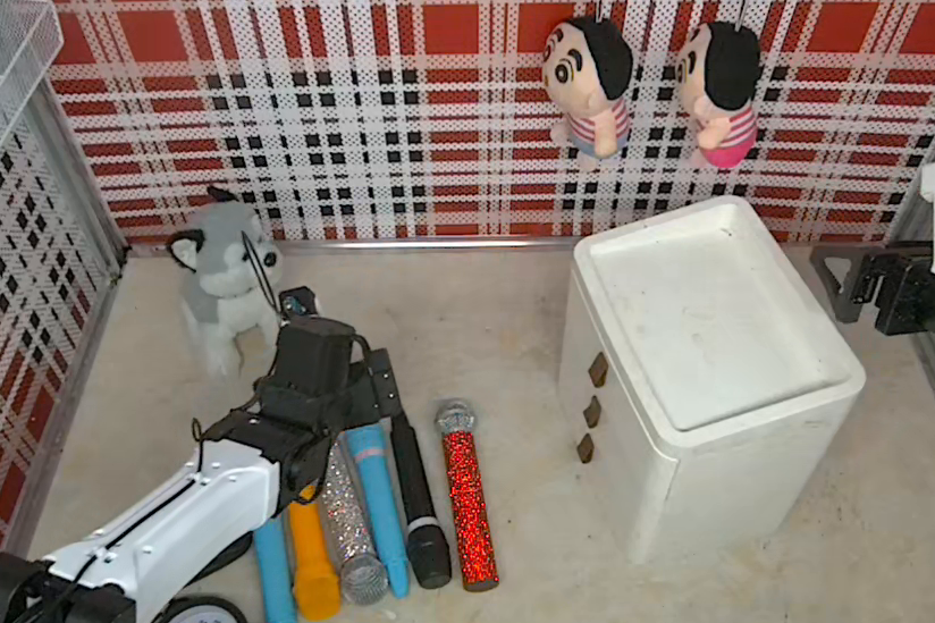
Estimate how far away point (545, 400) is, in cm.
107.1
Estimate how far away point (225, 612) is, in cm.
85.8
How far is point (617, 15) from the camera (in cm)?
100.7
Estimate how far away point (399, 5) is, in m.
0.987
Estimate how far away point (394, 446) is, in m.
1.002
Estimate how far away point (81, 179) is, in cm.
114.3
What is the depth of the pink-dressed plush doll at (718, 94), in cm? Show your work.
True span ≈ 17.0 cm
Opposite edges: (718, 20), (718, 167)
Span in pixels = 167 − 20 = 147 px
Focal length ≈ 830 px
Depth = focal length × true span ÷ span in pixels = 830 × 17.0 ÷ 147 = 96.0 cm
